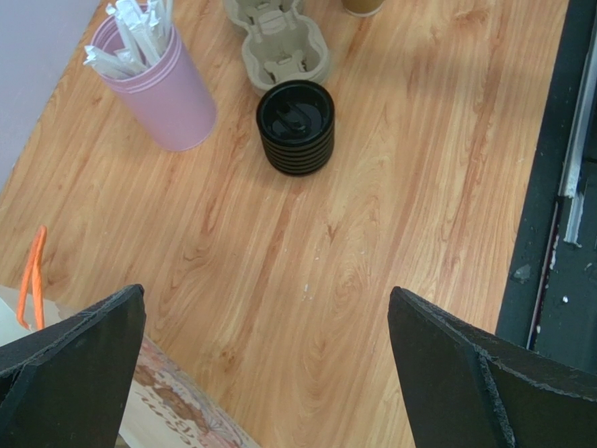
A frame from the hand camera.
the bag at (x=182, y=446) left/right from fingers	6.0cm to the left.
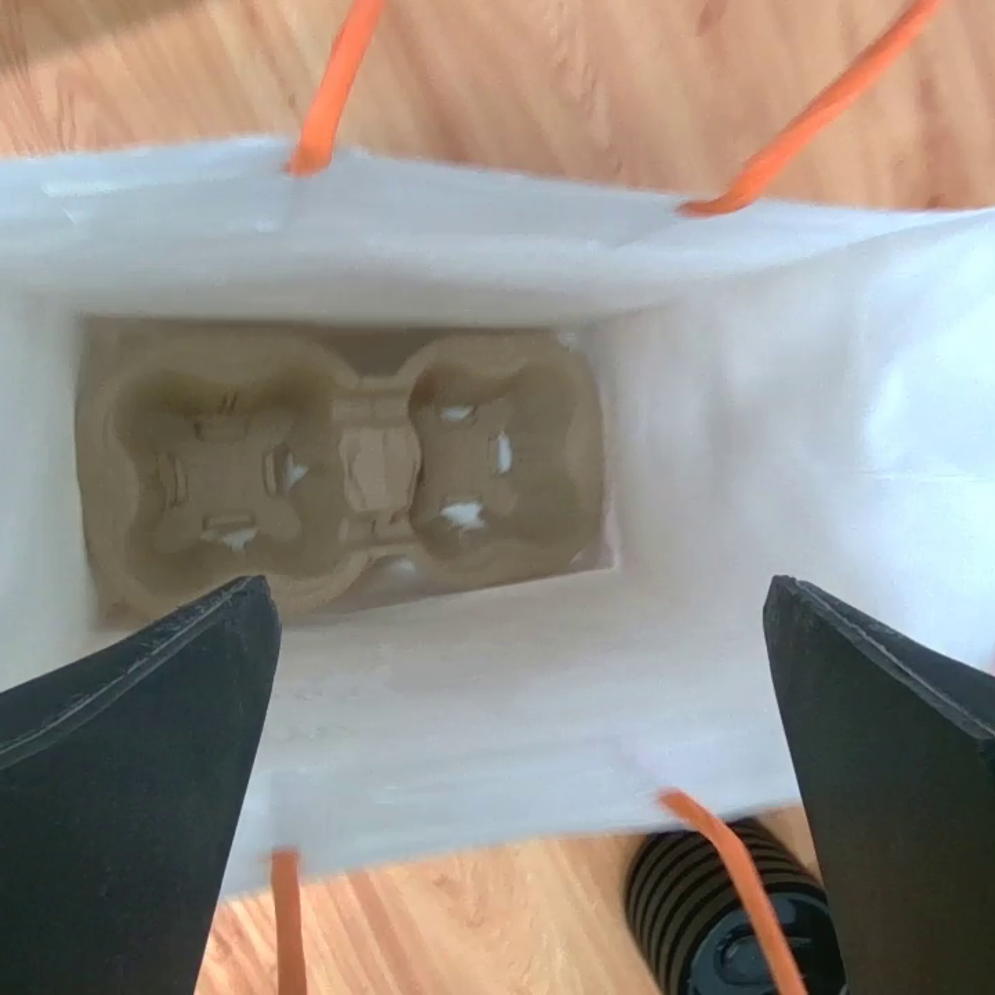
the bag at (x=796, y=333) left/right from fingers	7.6cm to the right.
